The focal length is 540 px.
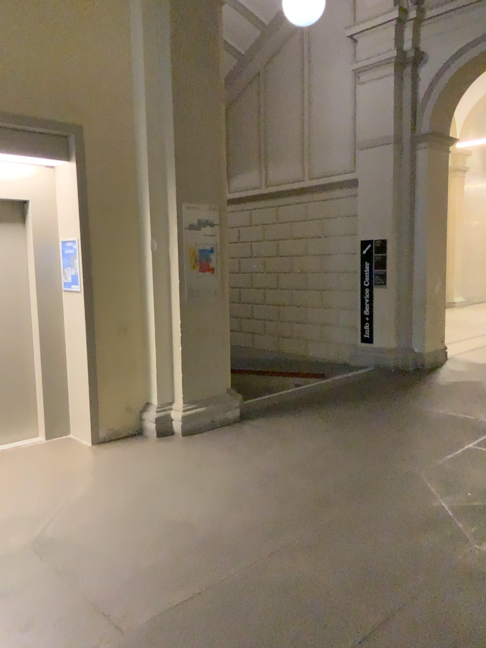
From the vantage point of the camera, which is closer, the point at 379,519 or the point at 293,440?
the point at 379,519

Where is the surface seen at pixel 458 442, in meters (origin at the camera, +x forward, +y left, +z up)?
(4.40, -1.74, -0.98)

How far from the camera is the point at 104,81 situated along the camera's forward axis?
4.59m

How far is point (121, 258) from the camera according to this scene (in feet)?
15.9

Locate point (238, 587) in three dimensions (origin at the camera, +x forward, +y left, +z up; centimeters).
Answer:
(258, 3, -127)

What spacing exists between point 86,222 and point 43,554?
8.71 feet

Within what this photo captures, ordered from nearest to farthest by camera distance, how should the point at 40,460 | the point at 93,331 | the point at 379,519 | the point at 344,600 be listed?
the point at 344,600 < the point at 379,519 < the point at 40,460 < the point at 93,331

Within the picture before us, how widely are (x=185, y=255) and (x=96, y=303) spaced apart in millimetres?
884

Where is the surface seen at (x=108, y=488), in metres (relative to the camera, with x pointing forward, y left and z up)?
(3.73, 0.93, -1.15)

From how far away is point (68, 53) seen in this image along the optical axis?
171 inches

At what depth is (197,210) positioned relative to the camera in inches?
196

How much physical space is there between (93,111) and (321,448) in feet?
11.0

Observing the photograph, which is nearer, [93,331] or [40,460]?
[40,460]

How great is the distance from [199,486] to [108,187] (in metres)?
2.61

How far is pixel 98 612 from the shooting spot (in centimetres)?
241

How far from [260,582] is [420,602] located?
29.0 inches

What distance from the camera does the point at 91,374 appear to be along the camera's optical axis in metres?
4.67

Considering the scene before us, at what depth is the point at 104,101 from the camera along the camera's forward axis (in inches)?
181

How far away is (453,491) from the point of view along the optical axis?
3.58m

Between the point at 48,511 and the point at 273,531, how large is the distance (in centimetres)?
144

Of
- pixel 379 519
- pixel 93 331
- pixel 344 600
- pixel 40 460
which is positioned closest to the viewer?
pixel 344 600

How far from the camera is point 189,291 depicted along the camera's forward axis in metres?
4.91
